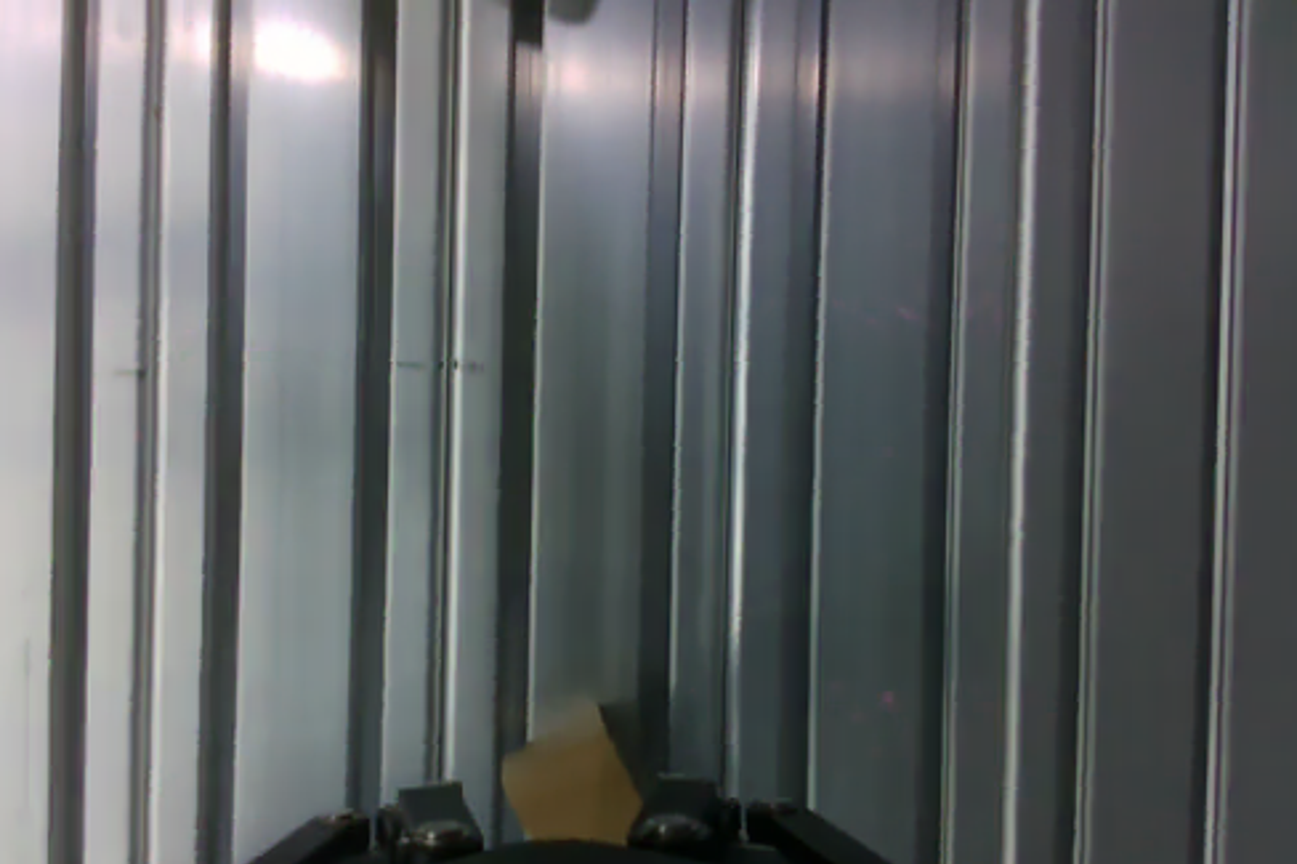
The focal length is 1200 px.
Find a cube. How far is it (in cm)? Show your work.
Pixel: (570, 780)
Endpoints: (515, 812), (624, 761)
Apparent size = √((624 - 515)² + (812 - 761)²) = 120 px
Real size ≈ 3.1 cm
Depth = focal length · real size / apparent size = 1200 · 3.1 / 120 = 31.0 cm
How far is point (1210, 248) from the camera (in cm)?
33.8
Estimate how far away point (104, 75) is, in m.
0.325
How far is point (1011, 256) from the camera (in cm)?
33.6
